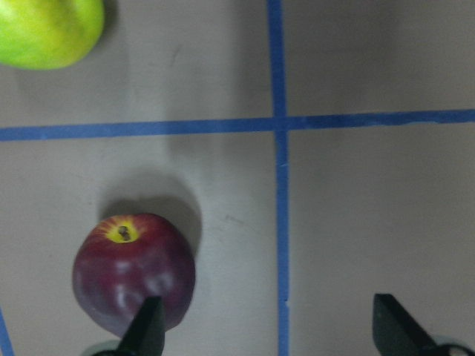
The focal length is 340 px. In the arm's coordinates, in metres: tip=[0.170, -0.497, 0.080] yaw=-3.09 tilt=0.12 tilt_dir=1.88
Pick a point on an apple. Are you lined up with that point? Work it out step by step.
Apple: at (134, 257)
Spot straight below the gripper: (252, 226)
Error right in the image: about -0.075 m
Error up in the image: about -0.001 m
Image right, in the arm's axes = (cos(yaw), sin(yaw)) = (cos(-3.09), sin(-3.09)) = (-0.999, -0.052)
Image up, in the arm's axes = (-sin(yaw), cos(yaw)) = (0.052, -0.999)
Move = error right * image right + error up * image up = -0.075 * (-0.999, -0.052) + (-0.001) * (0.052, -0.999) = (0.075, 0.005) m
Target = tip + move = (0.170, -0.497) + (0.075, 0.005) = (0.245, -0.492) m
Distance to move = sqrt(0.075^2 + 0.005^2) = 0.075 m
Lined up (within 0.02 m)? 0.075 >= 0.02, so no
